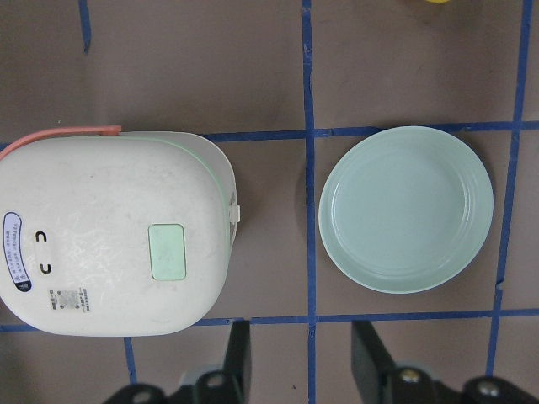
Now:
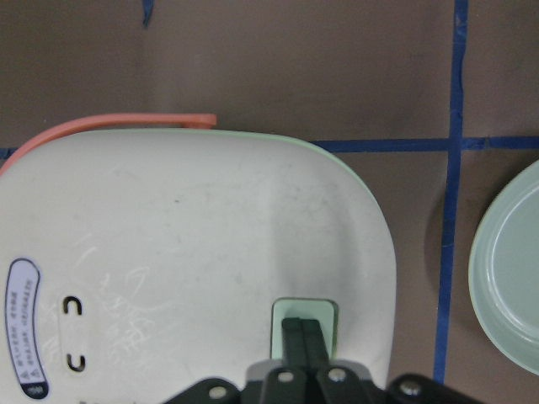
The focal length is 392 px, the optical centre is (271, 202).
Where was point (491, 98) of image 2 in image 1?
[331, 101]
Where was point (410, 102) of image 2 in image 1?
[276, 105]
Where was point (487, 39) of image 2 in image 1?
[325, 61]
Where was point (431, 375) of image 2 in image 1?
[307, 295]
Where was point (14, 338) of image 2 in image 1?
[9, 257]
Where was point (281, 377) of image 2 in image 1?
on the gripper
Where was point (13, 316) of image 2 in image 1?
[8, 244]
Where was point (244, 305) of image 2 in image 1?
[134, 231]
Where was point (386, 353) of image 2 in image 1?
[216, 255]
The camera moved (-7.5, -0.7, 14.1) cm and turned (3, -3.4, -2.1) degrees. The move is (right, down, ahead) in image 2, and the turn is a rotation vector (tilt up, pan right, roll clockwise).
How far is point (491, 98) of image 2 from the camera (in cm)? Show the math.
Same point in image 1: (331, 101)
Lens distortion: small
Without the rotation = (331, 101) rotated by (-3, 3.4, 2.1) degrees = (357, 124)
Shift in x = 357 − 491 = -134 px
Pixels from centre = 357 − 271 = 86 px
Depth = (focal length × move right − pixels from centre × move ahead) / shift = (392 × (-7.5) − 86 × 14.1) / (-134) = (-2940 − 1212.6) / (-134) = -4152.6 / (-134) = 31.0 cm
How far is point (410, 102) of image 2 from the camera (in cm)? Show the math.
Same point in image 1: (276, 105)
Lens distortion: small
Without the rotation = (276, 105) rotated by (-3, 3.4, 2.1) degrees = (302, 127)
Shift in x = 302 − 410 = -108 px
Pixels from centre = 302 − 271 = 31 px
Depth = (focal length × move right − pixels from centre × move ahead) / shift = (392 × (-7.5) − 31 × 14.1) / (-108) = (-2940 − 437.1) / (-108) = -3377.1 / (-108) = 31.3 cm
